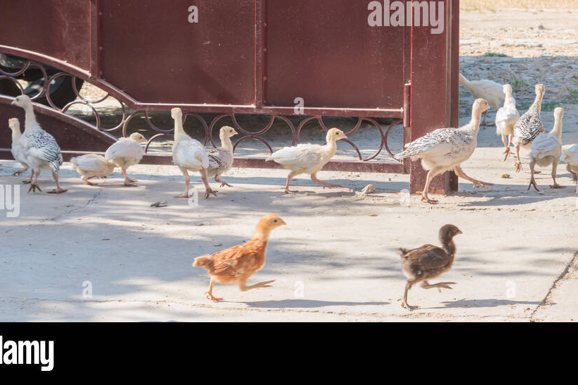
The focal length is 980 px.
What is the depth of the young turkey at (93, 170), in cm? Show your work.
Edges: (80, 178), (114, 164)
True span ≈ 27.2 cm
Apparent span = √((114 - 80)² + (178 - 164)²) = 37 px
Distance from the camera = focal length · true span / apparent span = 980 · 27.2 / 37 = 720.4 cm
